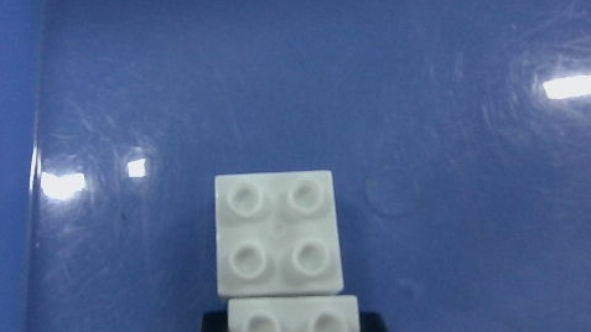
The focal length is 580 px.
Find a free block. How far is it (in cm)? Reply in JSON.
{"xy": [278, 232], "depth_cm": 15.2}
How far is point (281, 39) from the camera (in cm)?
19.6
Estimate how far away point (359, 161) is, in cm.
18.0
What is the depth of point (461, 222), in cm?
17.2
